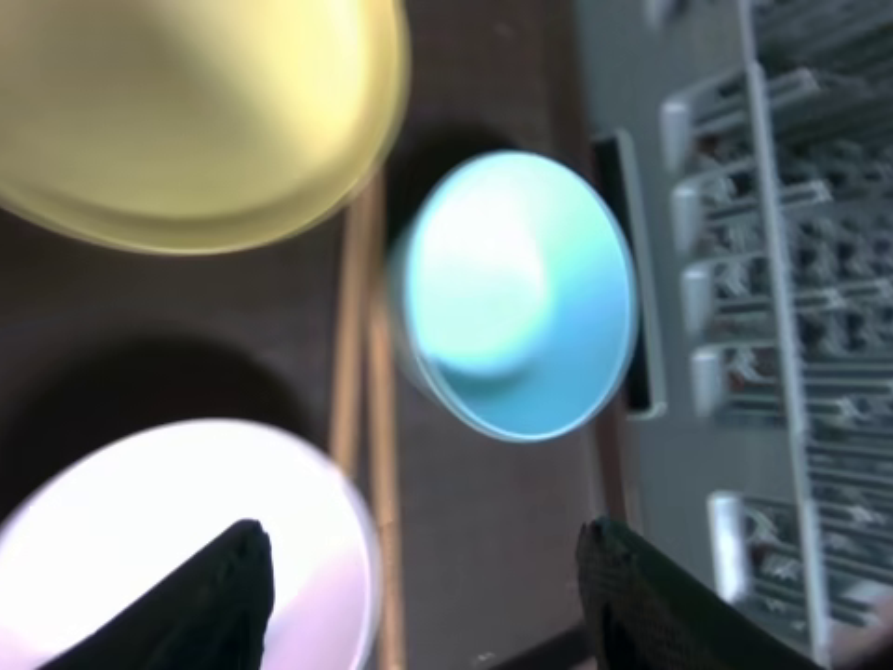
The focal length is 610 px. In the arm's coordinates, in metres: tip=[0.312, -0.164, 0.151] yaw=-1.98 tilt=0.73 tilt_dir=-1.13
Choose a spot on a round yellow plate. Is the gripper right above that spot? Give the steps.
Round yellow plate: at (170, 127)
Going straight down, the gripper lands at: (222, 454)
Offset right in the picture ≈ -0.018 m
Offset up in the picture ≈ 0.120 m
Picture right, in the arm's axes = (cos(yaw), sin(yaw)) = (cos(-1.98), sin(-1.98)) = (-0.398, -0.917)
Picture up, in the arm's axes = (-sin(yaw), cos(yaw)) = (0.917, -0.398)
Move = offset right * picture right + offset up * picture up = -0.018 * (-0.398, -0.917) + 0.120 * (0.917, -0.398) = (0.117, -0.031) m
Target = tip + move = (0.312, -0.164) + (0.117, -0.031) = (0.429, -0.195) m
Distance to move = sqrt(0.117^2 + (-0.031)^2) = 0.121 m
Lined up (within 0.02 m)? 0.121 >= 0.02, so no
